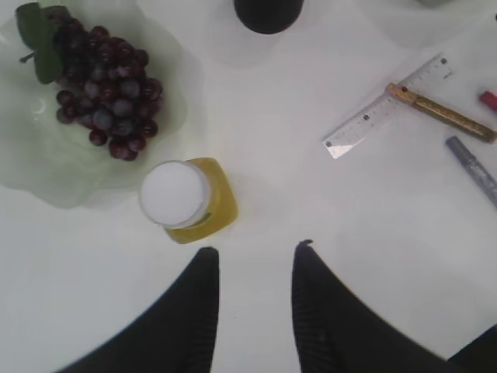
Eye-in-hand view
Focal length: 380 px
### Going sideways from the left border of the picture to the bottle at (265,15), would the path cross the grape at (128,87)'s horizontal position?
yes

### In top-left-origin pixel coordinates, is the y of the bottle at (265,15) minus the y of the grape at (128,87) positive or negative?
negative

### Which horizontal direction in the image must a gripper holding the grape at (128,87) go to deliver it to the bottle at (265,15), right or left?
right

